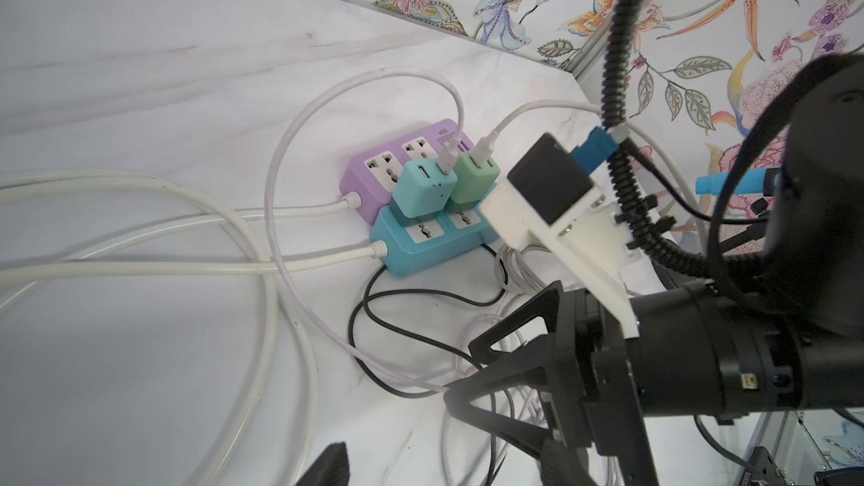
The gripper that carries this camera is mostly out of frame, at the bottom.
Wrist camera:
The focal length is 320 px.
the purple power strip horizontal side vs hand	left
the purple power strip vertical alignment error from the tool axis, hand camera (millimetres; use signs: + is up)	+36
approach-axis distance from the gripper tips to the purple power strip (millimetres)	207
